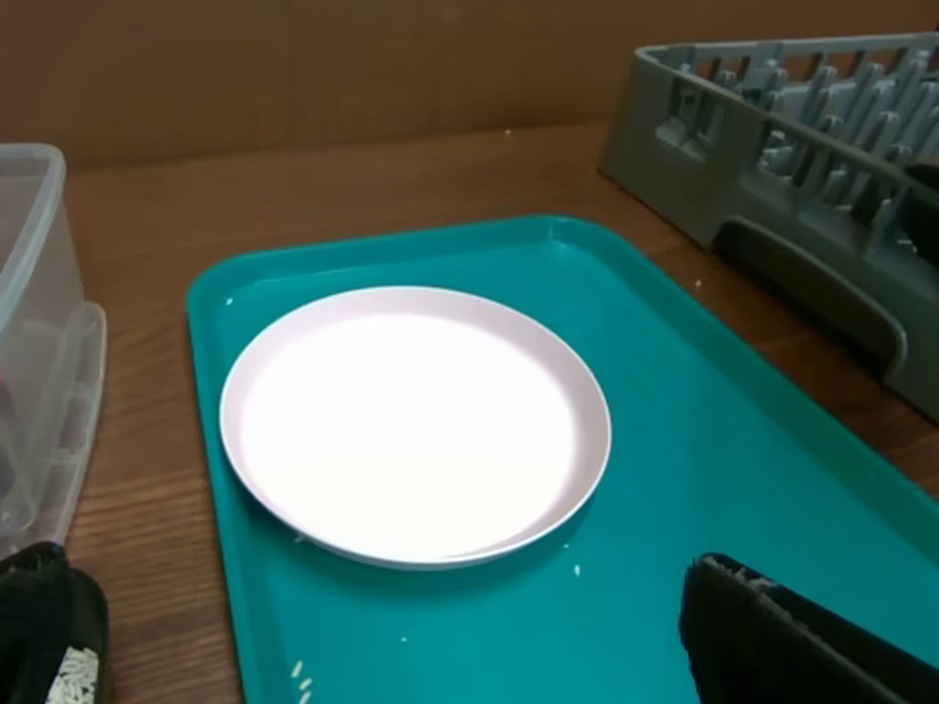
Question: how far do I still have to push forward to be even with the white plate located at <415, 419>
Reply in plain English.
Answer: The approach-axis offset between the TCP and the white plate located at <415, 419> is 20.3 cm.

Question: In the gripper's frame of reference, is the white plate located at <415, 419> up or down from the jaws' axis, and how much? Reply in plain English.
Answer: The up/down offset of the white plate located at <415, 419> from the tool axis, in the gripper's own frame, is 9.9 cm down.

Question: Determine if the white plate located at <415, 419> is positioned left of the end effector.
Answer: Nope

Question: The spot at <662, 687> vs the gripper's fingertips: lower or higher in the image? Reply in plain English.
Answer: The spot at <662, 687> is lower in the image.

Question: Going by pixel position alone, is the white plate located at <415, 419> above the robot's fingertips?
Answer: Yep.

